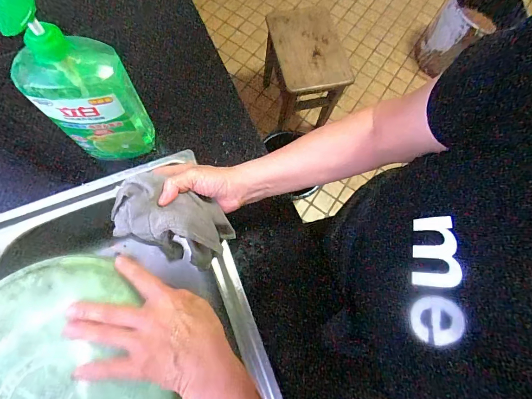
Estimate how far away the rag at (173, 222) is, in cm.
39.7
